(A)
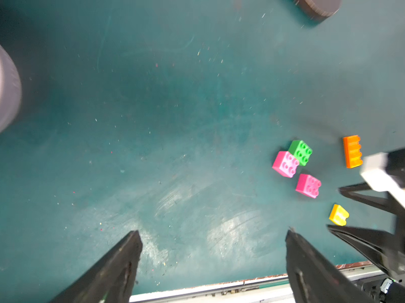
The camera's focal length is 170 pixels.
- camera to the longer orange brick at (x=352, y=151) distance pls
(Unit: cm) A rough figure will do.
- 37 centimeters
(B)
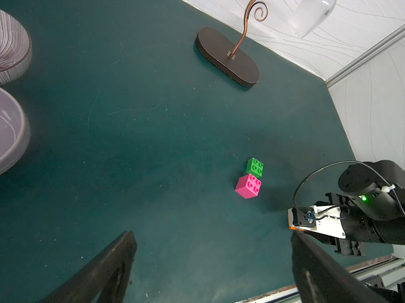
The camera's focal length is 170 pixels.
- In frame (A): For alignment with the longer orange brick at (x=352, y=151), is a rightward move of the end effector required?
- Yes
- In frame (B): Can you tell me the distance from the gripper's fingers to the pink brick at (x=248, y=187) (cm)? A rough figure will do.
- 24 centimeters
